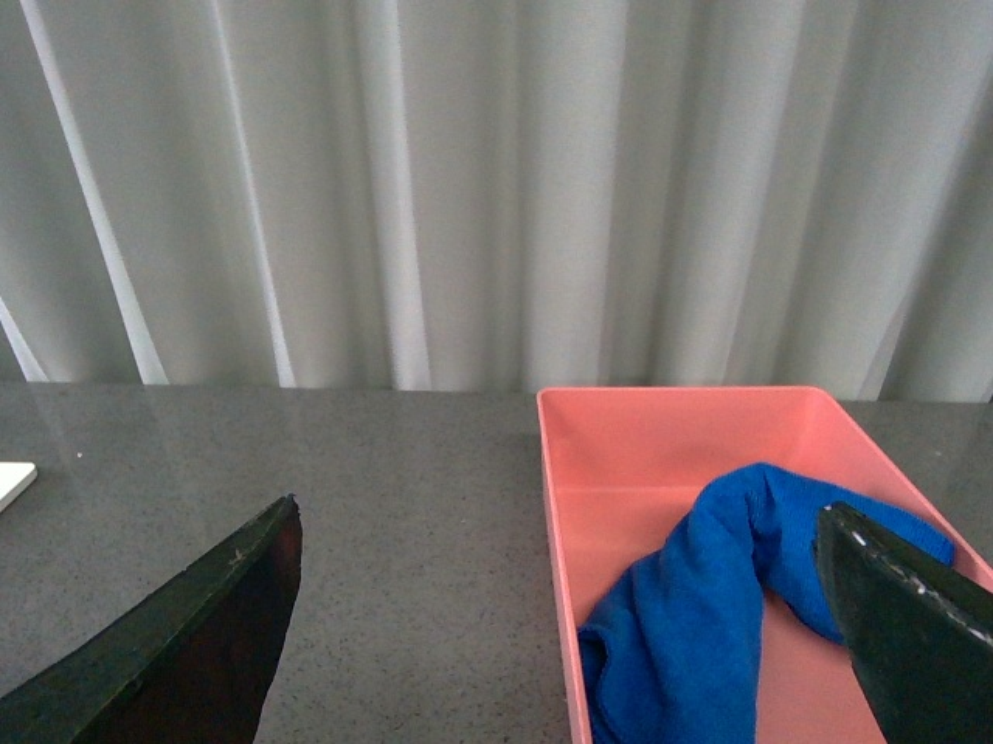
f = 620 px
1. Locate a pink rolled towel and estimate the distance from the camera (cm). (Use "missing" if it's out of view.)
missing
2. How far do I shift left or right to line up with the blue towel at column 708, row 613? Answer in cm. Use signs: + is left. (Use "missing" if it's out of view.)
-11.3
